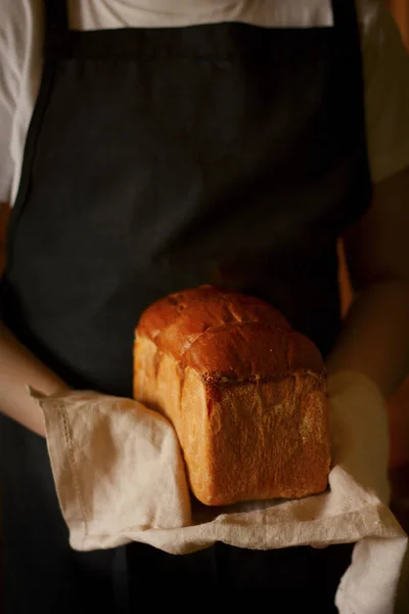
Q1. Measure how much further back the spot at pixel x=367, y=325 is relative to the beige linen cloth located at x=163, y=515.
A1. 21.8 cm.

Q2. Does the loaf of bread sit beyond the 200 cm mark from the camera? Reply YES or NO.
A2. NO.

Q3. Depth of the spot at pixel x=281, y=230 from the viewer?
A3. 106.5 cm.

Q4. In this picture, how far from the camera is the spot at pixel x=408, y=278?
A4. 116.0 cm.

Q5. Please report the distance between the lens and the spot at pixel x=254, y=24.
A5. 107.0 cm.

